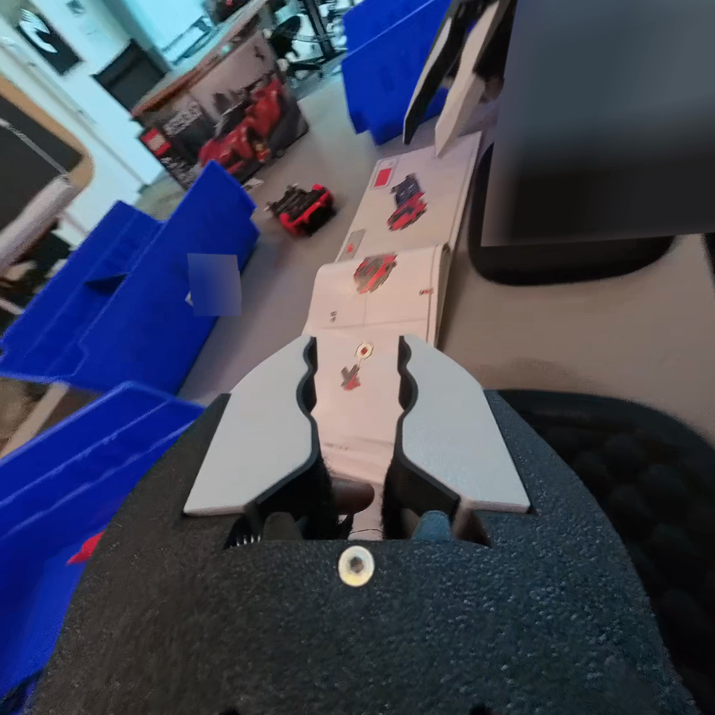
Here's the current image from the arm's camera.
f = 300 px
Judging from the image, how far is the spot at [315, 128] from the open instruction booklet @ [410, 240] (inches)? Leave out the unit.
Answer: 17.4
From this vantage point, how far off is the spot at [573, 297] (inches)? Leave out the unit.
Answer: 7.7
What's the extra depth of the spot at [184, 48] beyond the spot at [416, 211] (inches)? Leave out the unit.
Answer: 148.7
Find the depth of the spot at [276, 456]. Use inches. Leave out the unit.
Answer: 2.9
Say the depth of the open instruction booklet @ [410, 240]. Use inches. Leave out the unit.
Answer: 11.4
Say the depth of the spot at [307, 79]. Use inches. Leave out the unit.
Answer: 130.7
